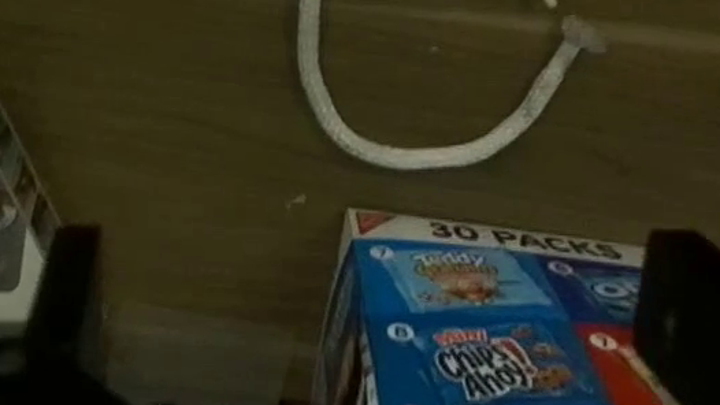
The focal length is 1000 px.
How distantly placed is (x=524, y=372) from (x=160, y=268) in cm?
28.1

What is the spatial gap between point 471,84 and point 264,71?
0.136m

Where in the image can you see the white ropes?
(311, 17)

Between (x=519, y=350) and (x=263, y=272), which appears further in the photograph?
(x=263, y=272)

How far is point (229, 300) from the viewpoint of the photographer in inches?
29.36

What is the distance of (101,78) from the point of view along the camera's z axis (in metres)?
0.656

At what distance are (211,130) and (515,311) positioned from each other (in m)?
0.228

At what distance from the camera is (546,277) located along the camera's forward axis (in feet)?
2.211

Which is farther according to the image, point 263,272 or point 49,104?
point 263,272

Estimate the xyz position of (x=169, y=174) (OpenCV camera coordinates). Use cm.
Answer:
(-13.4, -1.9, 69.3)

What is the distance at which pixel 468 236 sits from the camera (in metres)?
0.709

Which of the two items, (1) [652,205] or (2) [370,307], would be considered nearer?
(2) [370,307]

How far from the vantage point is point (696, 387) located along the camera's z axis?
0.157m

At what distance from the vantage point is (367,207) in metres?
0.719

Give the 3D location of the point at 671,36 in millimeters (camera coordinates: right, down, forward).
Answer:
(194, -107, 674)

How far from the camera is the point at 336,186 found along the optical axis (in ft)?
2.326

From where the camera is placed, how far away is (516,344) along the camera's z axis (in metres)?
0.597

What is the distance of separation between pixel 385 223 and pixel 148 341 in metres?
0.205
